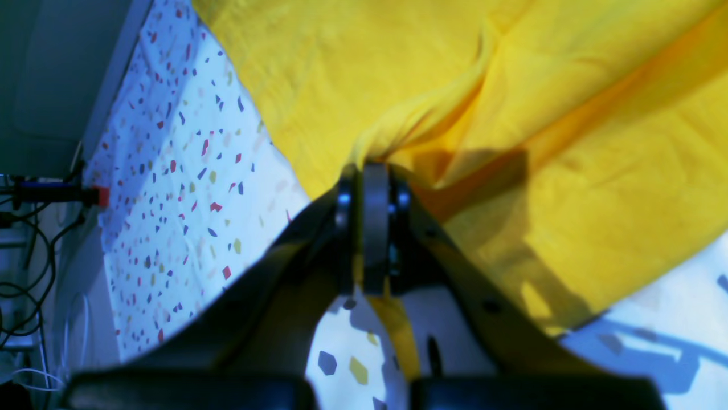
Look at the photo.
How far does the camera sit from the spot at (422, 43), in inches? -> 5.8 in
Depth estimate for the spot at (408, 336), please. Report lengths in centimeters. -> 14.5 cm
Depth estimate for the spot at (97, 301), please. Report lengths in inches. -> 17.6 in
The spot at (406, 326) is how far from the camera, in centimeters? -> 14.5 cm
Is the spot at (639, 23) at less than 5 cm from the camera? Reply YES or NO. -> NO
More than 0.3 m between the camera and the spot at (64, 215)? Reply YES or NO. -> YES
